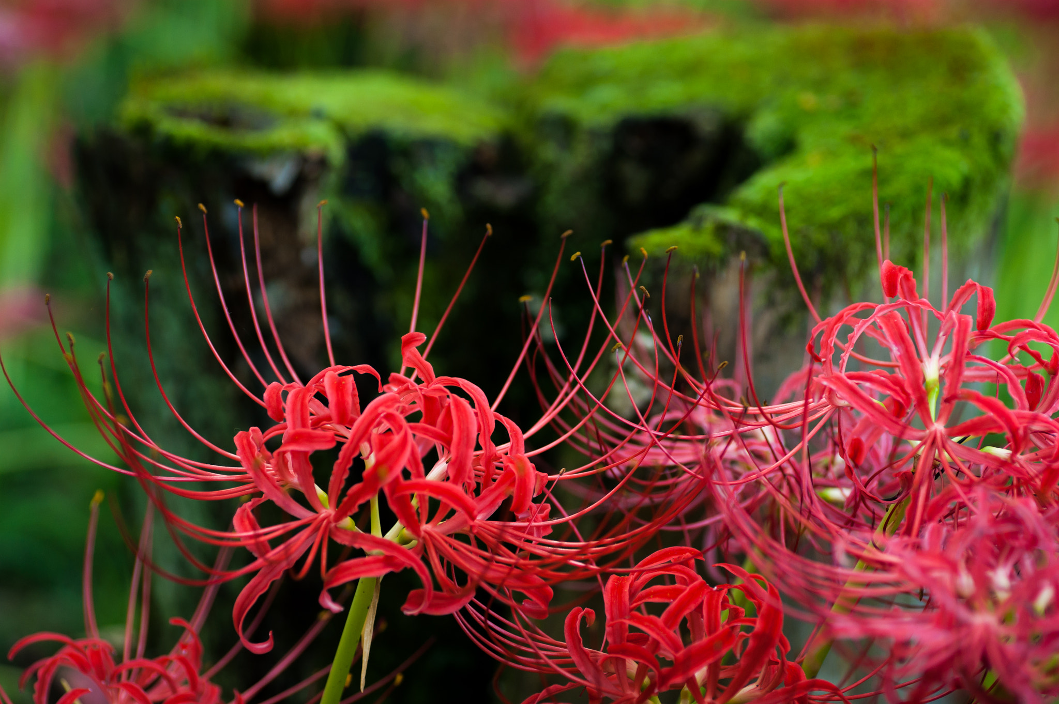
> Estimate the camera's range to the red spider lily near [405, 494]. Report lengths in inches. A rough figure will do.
About 11 in.
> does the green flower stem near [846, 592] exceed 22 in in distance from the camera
No.
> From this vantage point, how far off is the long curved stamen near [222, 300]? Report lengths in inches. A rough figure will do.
About 14 in.
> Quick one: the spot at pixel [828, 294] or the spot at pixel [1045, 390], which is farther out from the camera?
The spot at pixel [828, 294].
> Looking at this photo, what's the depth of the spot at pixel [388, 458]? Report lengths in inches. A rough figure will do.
About 11 in.
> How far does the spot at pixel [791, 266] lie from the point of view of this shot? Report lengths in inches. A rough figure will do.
About 20 in.
